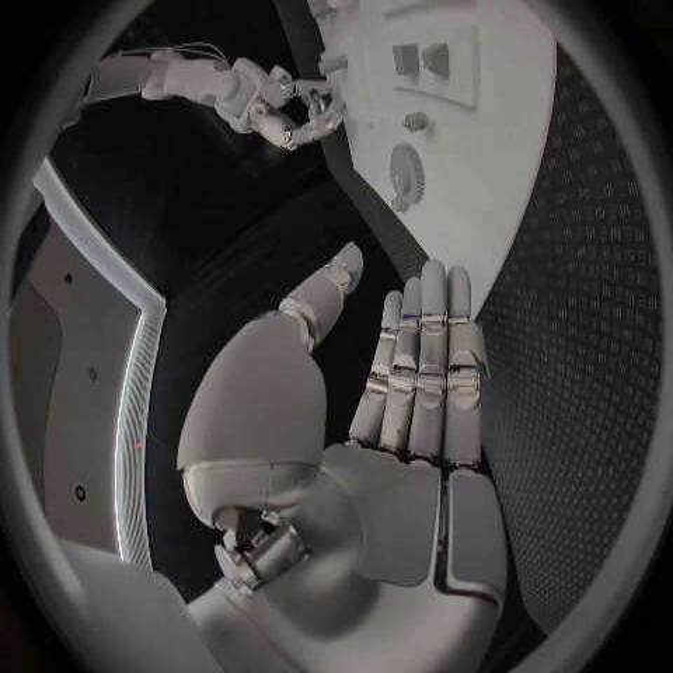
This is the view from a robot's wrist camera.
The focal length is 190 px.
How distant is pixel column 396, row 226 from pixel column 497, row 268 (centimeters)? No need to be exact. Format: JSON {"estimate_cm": 26}
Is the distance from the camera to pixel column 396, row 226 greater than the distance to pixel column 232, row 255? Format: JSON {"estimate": false}
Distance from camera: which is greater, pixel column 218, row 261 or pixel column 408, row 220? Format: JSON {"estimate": "pixel column 218, row 261"}
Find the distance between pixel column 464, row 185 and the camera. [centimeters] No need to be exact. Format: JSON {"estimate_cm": 12}
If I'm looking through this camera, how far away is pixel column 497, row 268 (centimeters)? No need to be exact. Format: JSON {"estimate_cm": 13}
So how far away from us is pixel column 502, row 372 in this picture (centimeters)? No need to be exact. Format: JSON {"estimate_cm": 16}
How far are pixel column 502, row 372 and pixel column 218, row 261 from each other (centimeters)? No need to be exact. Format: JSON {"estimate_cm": 200}
